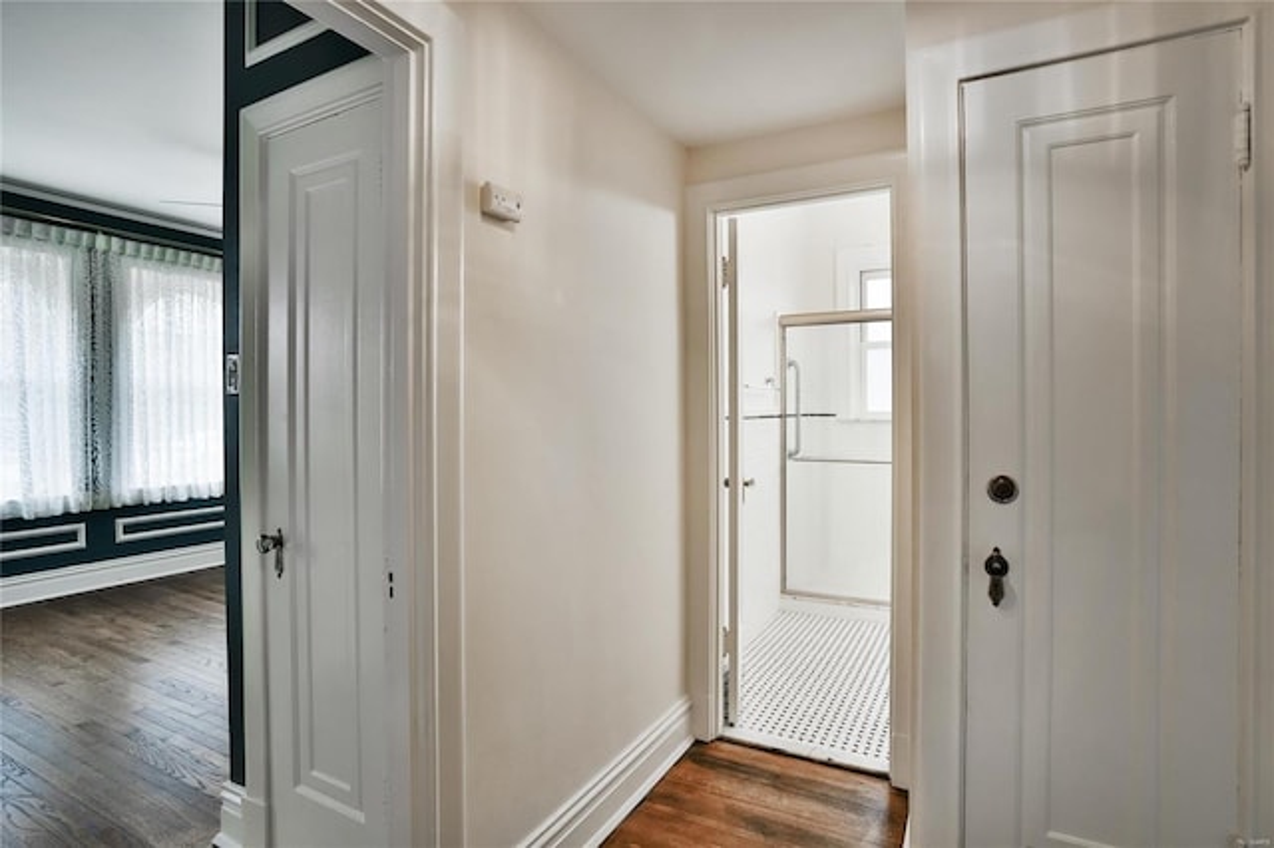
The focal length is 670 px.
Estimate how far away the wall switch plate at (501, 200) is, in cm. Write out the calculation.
Opposite edges: (479, 203), (522, 203)
Actual size ≈ 10.6 cm
Size in pixels = 522 − 479 = 43 px
Depth = focal length × actual size / size in pixels = 670 × 10.6 / 43 = 165.2 cm
